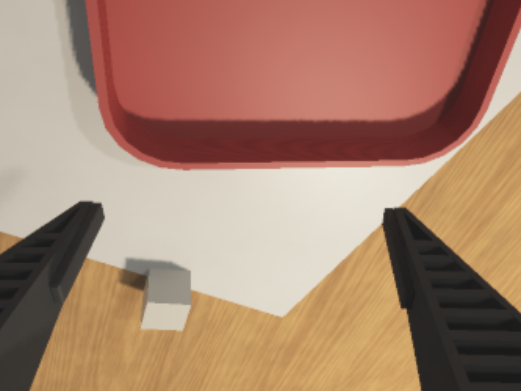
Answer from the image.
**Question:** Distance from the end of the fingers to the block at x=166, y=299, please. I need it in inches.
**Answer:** 11.5 in

